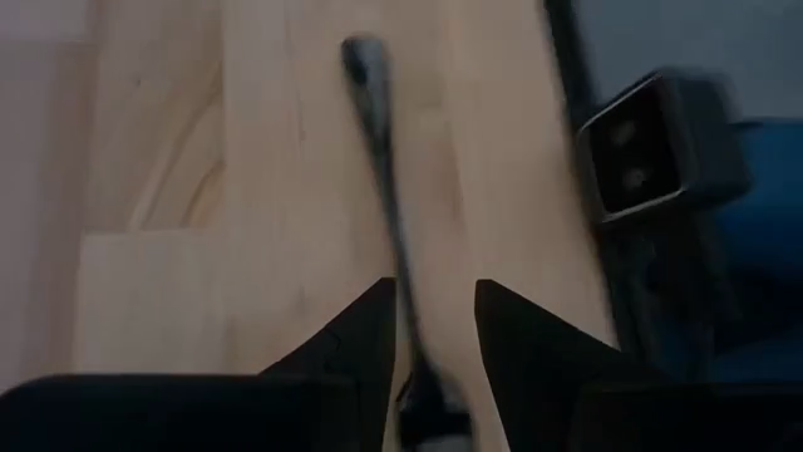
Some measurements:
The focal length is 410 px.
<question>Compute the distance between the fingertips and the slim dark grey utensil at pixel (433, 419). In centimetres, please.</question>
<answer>6.0</answer>
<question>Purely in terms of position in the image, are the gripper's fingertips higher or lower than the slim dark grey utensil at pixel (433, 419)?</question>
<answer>higher</answer>
